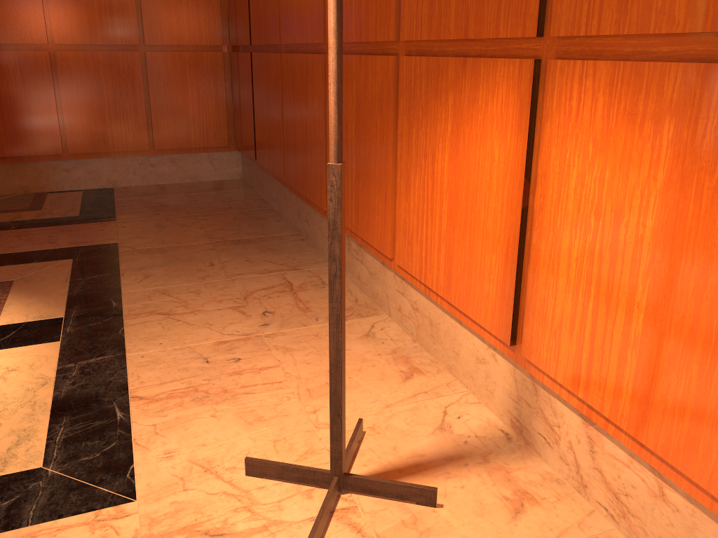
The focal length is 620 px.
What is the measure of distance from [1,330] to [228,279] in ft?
3.18

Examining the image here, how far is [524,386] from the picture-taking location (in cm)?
174

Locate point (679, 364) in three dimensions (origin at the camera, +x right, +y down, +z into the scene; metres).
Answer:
(0.60, 0.23, 1.17)

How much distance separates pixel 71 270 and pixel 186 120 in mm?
2193

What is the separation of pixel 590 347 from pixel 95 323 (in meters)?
1.94

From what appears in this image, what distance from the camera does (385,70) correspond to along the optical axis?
226 cm

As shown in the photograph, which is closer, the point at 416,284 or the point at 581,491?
the point at 581,491

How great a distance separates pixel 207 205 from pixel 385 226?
7.69 feet

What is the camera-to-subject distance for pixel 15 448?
1723 millimetres

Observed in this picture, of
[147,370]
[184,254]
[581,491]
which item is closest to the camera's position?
[581,491]

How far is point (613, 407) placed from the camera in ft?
4.40

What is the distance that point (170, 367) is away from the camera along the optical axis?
217 centimetres

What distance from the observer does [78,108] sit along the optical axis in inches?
185

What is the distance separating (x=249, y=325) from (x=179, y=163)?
9.81ft

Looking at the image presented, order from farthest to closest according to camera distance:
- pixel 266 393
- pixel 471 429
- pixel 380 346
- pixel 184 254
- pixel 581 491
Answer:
pixel 184 254 → pixel 380 346 → pixel 266 393 → pixel 471 429 → pixel 581 491

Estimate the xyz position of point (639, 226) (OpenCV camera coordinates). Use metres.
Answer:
(0.55, -0.03, 1.22)

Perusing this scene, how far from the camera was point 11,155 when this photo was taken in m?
4.62

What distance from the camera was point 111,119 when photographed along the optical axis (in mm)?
4797

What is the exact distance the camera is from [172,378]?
2095 millimetres

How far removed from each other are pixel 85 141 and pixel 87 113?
8.4 inches

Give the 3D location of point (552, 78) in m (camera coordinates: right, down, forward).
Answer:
(0.44, -0.38, 1.42)

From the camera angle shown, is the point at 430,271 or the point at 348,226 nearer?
the point at 430,271

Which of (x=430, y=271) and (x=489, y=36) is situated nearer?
(x=489, y=36)
